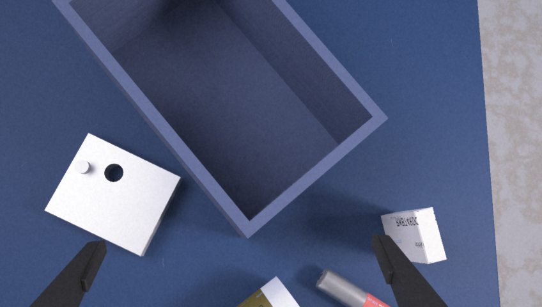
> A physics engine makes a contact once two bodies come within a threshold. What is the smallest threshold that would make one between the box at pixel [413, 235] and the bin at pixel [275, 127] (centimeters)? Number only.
6.1
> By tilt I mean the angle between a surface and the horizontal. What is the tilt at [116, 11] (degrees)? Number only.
90
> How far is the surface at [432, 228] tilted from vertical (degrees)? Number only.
90
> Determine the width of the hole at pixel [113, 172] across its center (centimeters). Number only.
1.5
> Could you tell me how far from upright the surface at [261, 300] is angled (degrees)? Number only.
37
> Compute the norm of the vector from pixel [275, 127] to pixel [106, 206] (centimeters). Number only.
14.9
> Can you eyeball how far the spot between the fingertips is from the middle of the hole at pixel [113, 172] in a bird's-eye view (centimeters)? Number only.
10.6
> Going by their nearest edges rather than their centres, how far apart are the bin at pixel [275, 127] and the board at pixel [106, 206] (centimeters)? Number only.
0.7
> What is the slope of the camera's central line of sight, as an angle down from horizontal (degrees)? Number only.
79
